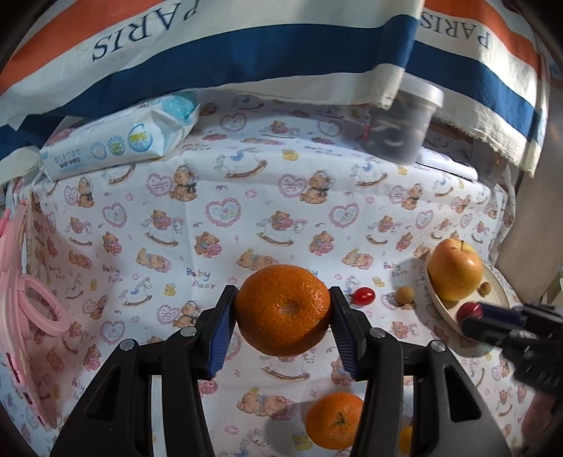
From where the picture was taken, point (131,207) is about 19.1 cm away.
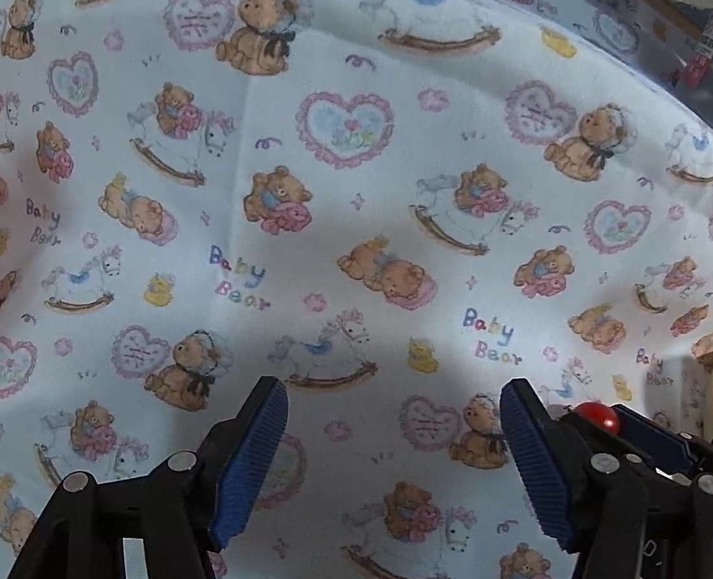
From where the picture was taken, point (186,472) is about 6.8 cm away.
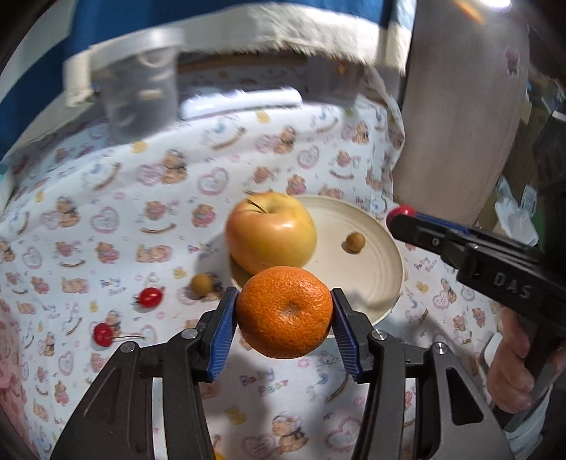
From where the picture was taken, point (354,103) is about 26.5 cm away.
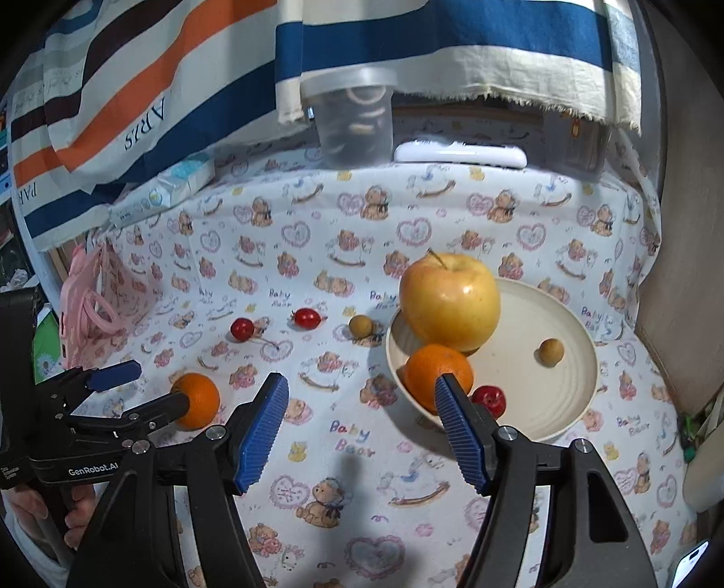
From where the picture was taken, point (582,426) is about 15.3 cm away.
